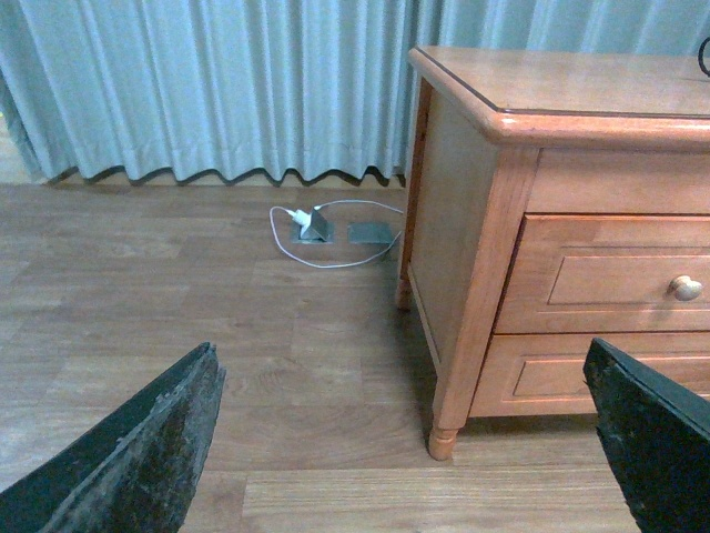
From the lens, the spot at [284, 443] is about 27.1 inches away.
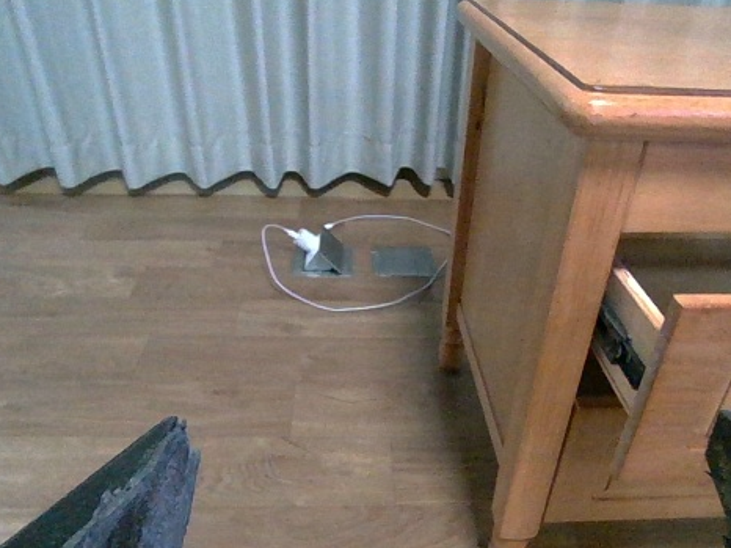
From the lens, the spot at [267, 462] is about 31.4 inches away.
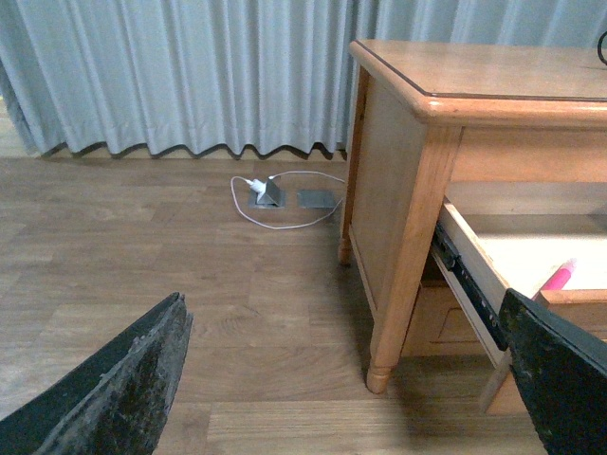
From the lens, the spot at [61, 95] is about 51.3 inches away.
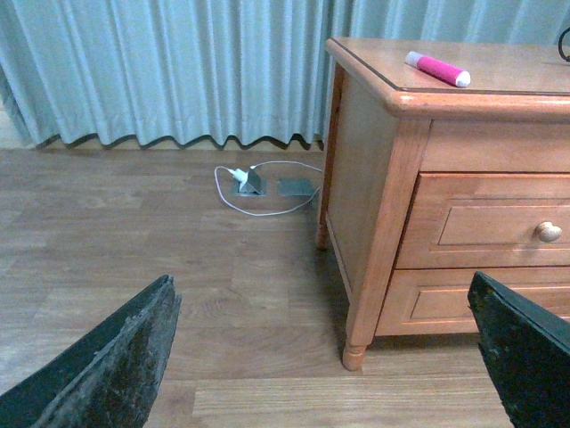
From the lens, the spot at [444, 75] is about 15.1 inches away.
